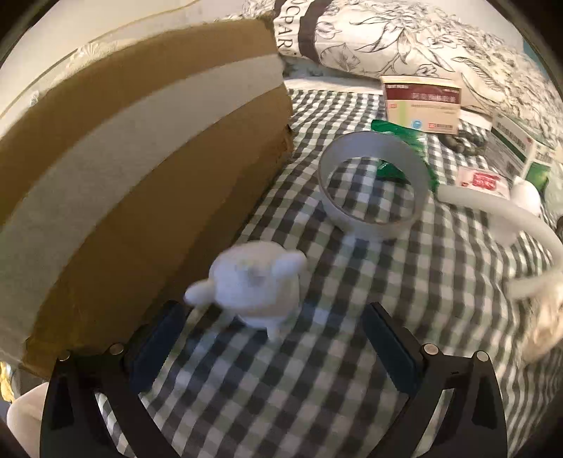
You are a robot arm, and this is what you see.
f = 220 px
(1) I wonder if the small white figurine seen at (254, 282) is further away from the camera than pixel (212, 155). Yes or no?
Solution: No
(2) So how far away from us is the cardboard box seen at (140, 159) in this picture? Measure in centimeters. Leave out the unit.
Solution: 7.8
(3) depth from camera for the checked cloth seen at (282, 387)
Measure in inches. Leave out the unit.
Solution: 3.9
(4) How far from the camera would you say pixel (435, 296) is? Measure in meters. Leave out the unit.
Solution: 0.106
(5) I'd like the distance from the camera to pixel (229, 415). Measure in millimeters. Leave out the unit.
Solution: 91
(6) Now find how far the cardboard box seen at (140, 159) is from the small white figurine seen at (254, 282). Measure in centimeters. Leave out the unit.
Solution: 7.5
